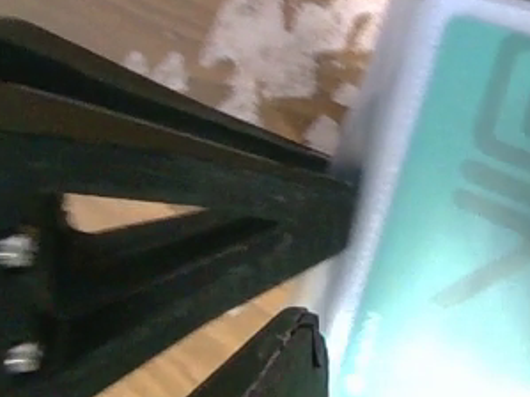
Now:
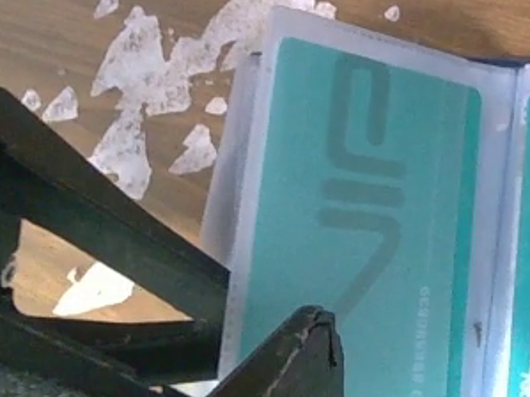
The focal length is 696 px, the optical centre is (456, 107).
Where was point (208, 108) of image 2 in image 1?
[336, 97]
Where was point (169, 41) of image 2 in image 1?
[290, 7]
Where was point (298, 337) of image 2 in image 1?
on the gripper
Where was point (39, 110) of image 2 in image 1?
[144, 77]
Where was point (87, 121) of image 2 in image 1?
[196, 95]
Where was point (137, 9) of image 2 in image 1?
out of view
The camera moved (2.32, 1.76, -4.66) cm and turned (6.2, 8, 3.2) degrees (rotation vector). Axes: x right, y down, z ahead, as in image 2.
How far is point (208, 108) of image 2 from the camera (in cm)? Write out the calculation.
Same point in image 1: (336, 97)
Lens distortion: small
Without the rotation = (336, 97) rotated by (-6.2, -8, -3.2) degrees = (234, 183)
Parallax in y = 183 - 108 = 75 px
Pixels from centre = 183 - 107 = 76 px
Depth = (focal length × move down - pixels from centre × move ahead) / parallax = (696 × 1.76 - 76 × (-4.66)) / 75 = (1224.96 - (-354.16)) / 75 = 1579.12 / 75 = 21.1 cm
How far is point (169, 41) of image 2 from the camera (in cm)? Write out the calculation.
Same point in image 1: (290, 7)
Lens distortion: small
Without the rotation = (290, 7) rotated by (-6.2, -8, -3.2) degrees = (182, 93)
Parallax in y = 93 - 41 = 52 px
Pixels from centre = 93 - 107 = -14 px
Depth = (focal length × move down - pixels from centre × move ahead) / parallax = (696 × 1.76 - (-14) × (-4.66)) / 52 = (1224.96 - 65.24) / 52 = 1159.72 / 52 = 22.3 cm
